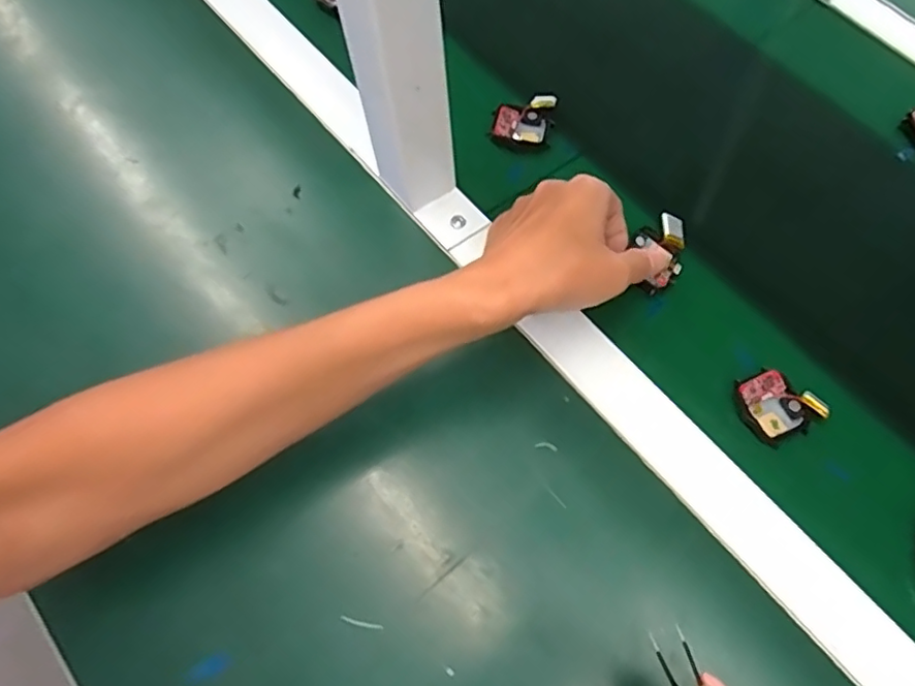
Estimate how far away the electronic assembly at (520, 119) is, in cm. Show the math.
Edge pixels: (492, 124), (552, 124)
Physical span ≈ 4.7 cm
Apparent span = 552 - 492 = 60 px
Focal length ≈ 630 px
Distance = focal length * physical span / apparent span = 630 * 4.7 / 60 = 49.4 cm
